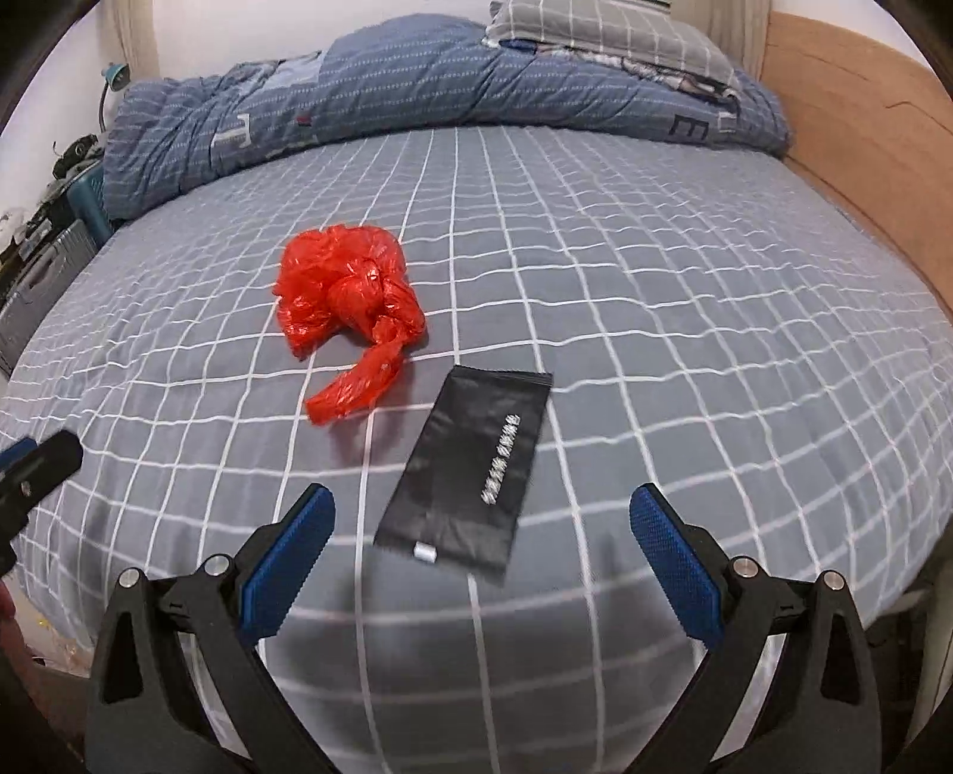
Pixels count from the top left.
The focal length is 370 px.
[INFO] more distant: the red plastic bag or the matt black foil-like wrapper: red plastic bag
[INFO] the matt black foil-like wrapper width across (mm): 59
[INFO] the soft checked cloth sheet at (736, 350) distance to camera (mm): 226
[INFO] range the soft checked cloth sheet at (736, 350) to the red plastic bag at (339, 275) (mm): 283
